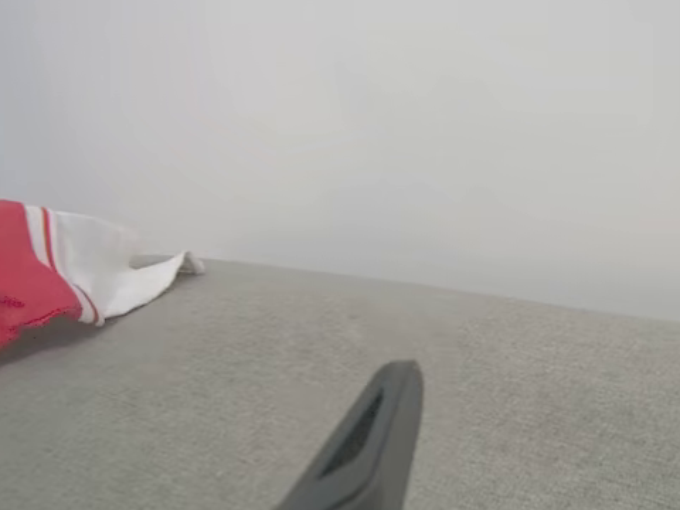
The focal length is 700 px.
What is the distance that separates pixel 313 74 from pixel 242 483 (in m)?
0.357

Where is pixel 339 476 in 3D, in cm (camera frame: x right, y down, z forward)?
(0.0, 2.8, 9.0)

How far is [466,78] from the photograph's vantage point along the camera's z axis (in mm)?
489

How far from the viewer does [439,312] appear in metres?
0.401

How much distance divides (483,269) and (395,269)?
3.41 inches

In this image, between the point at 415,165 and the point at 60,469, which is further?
the point at 415,165

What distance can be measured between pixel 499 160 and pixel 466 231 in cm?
7.2

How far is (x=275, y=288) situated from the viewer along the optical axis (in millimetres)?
493

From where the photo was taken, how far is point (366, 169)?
23.16 inches

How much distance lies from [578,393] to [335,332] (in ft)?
0.508

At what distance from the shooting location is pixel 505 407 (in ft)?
0.994

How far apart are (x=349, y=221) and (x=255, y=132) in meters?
0.110

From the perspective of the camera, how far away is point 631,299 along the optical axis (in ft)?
1.586

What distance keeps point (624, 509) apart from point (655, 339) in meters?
0.114

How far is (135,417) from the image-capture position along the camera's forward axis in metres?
0.381

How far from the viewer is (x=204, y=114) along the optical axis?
2.200 ft

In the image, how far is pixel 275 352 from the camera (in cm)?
40.4

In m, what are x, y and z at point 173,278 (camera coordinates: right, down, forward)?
(-0.113, 0.017, 0.546)

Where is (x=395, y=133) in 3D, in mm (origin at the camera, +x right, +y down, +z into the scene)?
(43, -94, 553)

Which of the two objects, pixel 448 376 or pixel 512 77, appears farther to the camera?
pixel 512 77
